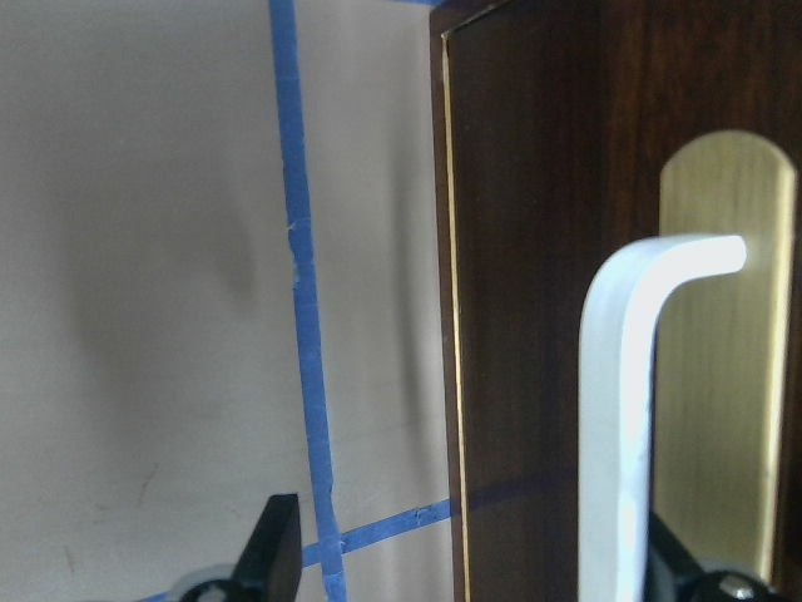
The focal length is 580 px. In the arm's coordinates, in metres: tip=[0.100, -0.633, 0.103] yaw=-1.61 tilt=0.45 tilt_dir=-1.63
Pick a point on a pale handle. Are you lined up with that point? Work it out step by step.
Pale handle: pixel (635, 281)
Where the gripper would land: (328, 409)
Offset right in the image ≈ 0.021 m
Offset up in the image ≈ 0.066 m
Image right, in the arm's axes = (cos(yaw), sin(yaw)) = (cos(-1.61), sin(-1.61)) = (-0.039, -0.999)
Image up, in the arm's axes = (-sin(yaw), cos(yaw)) = (0.999, -0.039)
Move = offset right * image right + offset up * image up = 0.021 * (-0.039, -0.999) + 0.066 * (0.999, -0.039) = (0.065, -0.024) m
New position = tip + move = (0.100, -0.633) + (0.065, -0.024) = (0.165, -0.657) m
Distance to move = sqrt(0.065^2 + (-0.024)^2) = 0.069 m
Lined up (within 0.02 m)? 0.069 >= 0.02, so no
